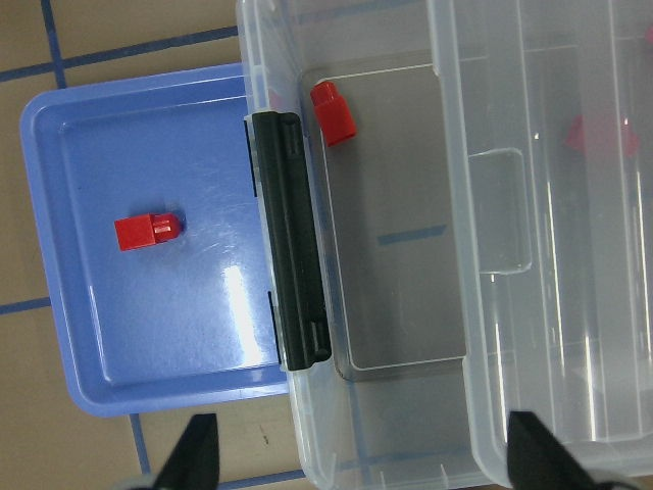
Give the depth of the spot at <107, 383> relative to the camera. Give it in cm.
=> 50.5 cm
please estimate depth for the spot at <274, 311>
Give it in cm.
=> 33.9 cm
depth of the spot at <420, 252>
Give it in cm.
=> 49.4 cm
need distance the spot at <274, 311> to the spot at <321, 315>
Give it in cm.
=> 3.4 cm
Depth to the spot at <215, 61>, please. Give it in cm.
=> 48.5 cm
